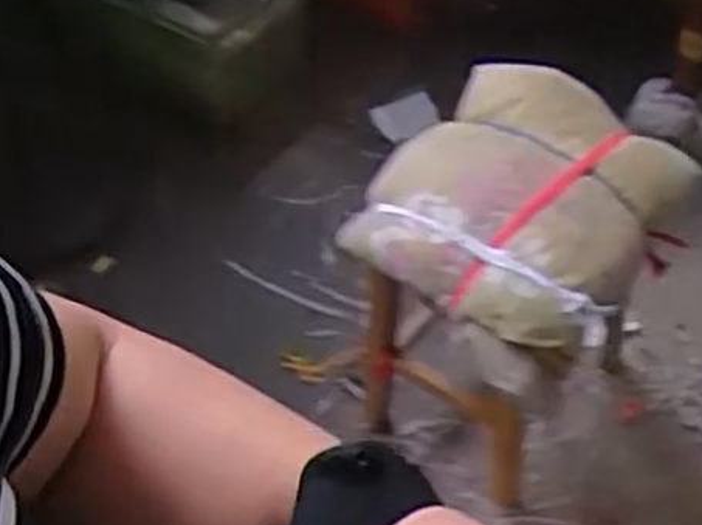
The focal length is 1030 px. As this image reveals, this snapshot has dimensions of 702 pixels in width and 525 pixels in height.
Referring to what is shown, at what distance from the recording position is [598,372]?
172.2cm

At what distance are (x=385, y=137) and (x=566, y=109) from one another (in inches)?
35.20

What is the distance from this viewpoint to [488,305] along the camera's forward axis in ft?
3.974

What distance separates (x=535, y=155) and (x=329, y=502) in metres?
1.047

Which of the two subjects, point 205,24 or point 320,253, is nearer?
point 320,253

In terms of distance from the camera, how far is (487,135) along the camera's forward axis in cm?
141.4

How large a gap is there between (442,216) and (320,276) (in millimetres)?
667

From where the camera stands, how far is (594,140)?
1.332 m

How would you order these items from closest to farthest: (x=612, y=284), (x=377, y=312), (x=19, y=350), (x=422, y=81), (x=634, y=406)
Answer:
(x=19, y=350) → (x=612, y=284) → (x=634, y=406) → (x=377, y=312) → (x=422, y=81)

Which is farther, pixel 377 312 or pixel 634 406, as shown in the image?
pixel 377 312

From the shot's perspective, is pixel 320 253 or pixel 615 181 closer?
pixel 615 181

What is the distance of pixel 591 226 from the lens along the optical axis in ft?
4.168

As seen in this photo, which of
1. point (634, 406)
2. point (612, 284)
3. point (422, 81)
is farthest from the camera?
point (422, 81)

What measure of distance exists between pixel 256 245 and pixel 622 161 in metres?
0.951

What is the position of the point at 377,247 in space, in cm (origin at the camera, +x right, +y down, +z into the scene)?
(3.6, -1.9, 130.1)

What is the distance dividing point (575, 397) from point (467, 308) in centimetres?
54.6

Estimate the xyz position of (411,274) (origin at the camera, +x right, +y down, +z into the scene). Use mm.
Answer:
(76, 15, 1271)

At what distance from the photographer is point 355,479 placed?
358 millimetres

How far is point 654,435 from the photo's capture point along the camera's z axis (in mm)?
1638

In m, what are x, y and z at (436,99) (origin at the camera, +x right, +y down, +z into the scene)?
(0.188, -0.349, 2.250)

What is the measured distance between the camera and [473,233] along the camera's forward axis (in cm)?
126.9

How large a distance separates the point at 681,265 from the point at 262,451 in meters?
1.607

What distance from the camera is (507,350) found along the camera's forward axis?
120.6cm
